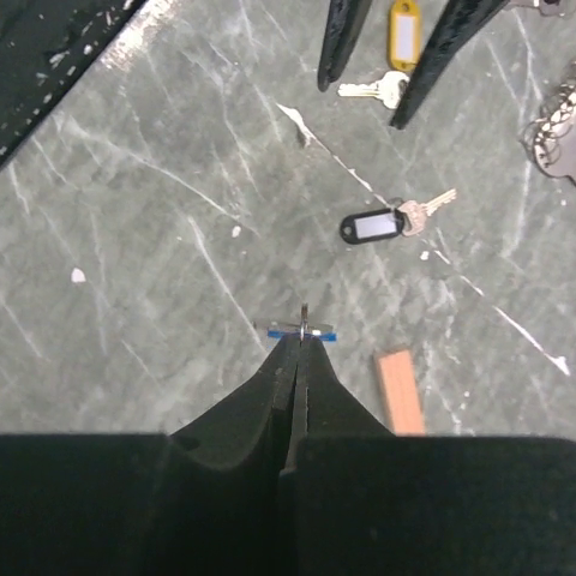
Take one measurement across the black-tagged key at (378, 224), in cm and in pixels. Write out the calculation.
True size ≈ 4.9 cm
Edges: (339, 232), (404, 220)
Size in the image = sqrt((404 - 339)^2 + (232 - 220)^2) = 66 px
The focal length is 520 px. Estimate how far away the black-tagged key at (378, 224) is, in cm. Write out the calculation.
Depth = focal length * true size / size in the image = 520 * 4.9 / 66 = 38.6 cm
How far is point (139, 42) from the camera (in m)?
0.33
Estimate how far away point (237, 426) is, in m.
0.08
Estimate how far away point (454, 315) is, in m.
0.41
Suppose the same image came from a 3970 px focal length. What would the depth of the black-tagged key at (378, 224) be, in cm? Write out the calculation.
Depth = focal length * true size / size in the image = 3970 * 4.9 / 66 = 294.7 cm
